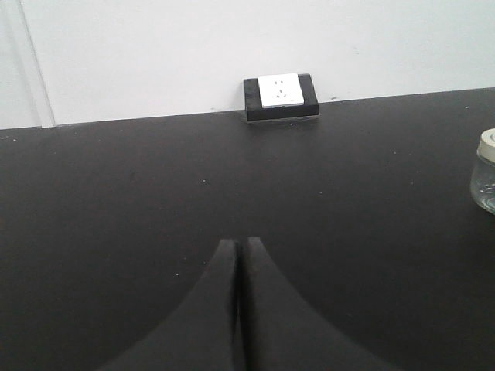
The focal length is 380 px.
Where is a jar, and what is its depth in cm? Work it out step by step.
Location: (482, 193)
Opposite edges: (482, 134), (482, 207)
Span in the image = 207 - 134 = 73 px
Real span ~ 8.0 cm
Distance from the camera = focal length * real span / span in the image = 380 * 8.0 / 73 = 41.6 cm
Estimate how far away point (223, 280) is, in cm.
8.9
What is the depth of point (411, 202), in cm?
45.7
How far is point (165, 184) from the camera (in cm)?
54.5
